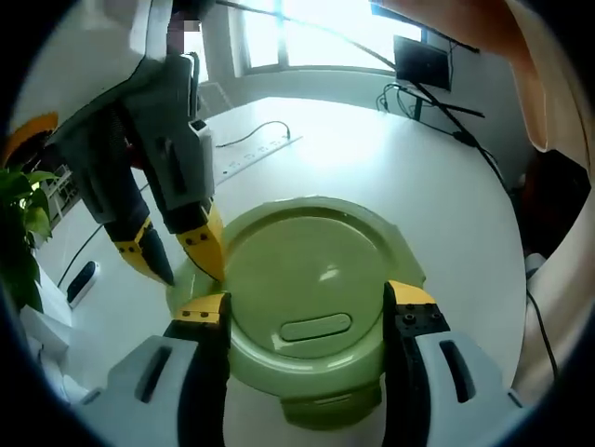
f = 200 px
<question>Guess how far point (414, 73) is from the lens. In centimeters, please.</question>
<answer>59.0 centimeters</answer>
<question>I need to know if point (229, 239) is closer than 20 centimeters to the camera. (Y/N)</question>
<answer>Y</answer>
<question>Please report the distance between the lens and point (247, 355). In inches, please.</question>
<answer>3.6 inches</answer>
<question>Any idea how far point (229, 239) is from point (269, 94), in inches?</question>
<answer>71.5 inches</answer>
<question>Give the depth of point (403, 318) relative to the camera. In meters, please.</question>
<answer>0.071 meters</answer>
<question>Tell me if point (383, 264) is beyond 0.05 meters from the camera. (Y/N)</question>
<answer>Y</answer>
